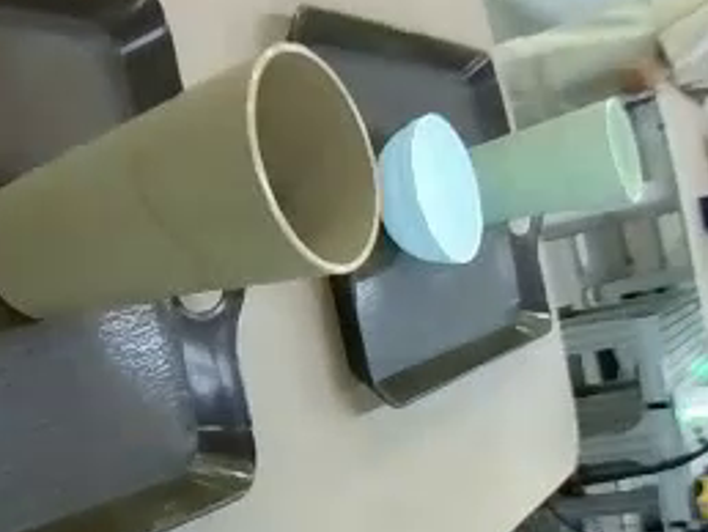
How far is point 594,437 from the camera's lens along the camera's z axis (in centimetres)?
253.0

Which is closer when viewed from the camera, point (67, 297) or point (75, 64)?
point (67, 297)

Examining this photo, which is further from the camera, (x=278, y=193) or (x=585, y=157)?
(x=585, y=157)

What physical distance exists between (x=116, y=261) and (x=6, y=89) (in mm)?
145

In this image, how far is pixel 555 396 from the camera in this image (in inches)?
43.20

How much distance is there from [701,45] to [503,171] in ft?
6.456

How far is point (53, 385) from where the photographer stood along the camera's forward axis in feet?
1.501

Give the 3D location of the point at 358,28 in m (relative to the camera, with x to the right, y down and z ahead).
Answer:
(0.006, -0.185, 0.763)

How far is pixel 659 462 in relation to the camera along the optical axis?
2365 mm

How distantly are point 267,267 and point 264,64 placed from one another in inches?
2.88

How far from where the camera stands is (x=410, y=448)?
2.550ft

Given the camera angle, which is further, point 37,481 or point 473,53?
point 473,53

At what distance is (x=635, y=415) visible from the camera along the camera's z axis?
95.46 inches

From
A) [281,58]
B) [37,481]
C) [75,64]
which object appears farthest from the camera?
[75,64]

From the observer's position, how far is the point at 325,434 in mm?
672

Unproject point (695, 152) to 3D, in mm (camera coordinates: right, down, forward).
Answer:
(896, -310, 2509)

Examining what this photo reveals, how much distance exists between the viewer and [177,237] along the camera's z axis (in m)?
0.358

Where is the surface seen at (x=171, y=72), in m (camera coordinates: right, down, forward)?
(-0.100, -0.110, 0.547)

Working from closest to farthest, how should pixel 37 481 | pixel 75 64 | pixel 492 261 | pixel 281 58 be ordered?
pixel 281 58 → pixel 37 481 → pixel 75 64 → pixel 492 261

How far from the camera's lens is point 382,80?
82.5 cm

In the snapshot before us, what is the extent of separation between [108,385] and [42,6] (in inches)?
7.92

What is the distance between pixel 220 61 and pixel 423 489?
374 mm

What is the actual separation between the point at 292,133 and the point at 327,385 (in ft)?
0.982
